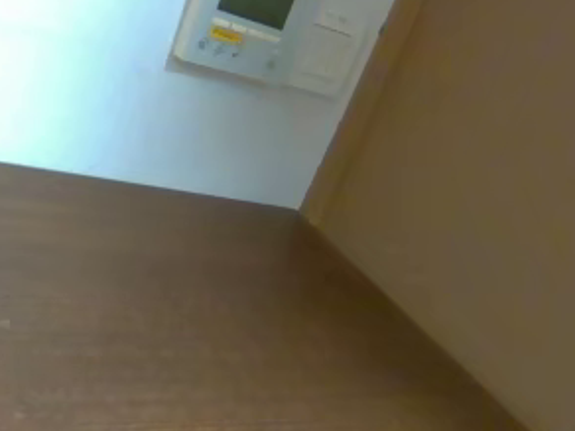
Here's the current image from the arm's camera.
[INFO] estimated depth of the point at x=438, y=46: 71 centimeters
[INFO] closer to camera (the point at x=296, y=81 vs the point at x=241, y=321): The point at x=241, y=321
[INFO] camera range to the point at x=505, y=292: 61 centimeters
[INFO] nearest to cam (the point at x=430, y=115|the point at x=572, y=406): The point at x=572, y=406
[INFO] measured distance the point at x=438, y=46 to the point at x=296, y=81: 15 centimeters
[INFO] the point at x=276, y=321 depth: 54 centimeters
